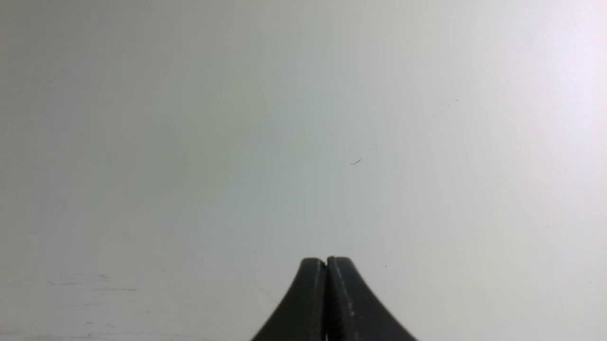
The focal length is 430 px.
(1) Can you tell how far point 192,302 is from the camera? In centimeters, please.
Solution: 84.5 centimeters
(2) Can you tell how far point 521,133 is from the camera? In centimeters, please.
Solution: 72.7 centimeters
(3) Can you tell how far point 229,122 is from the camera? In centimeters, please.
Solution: 80.2 centimeters
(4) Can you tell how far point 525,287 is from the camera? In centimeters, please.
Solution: 72.7 centimeters
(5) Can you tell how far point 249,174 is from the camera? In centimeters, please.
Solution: 80.1 centimeters
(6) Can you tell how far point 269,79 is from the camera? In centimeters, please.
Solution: 78.8 centimeters
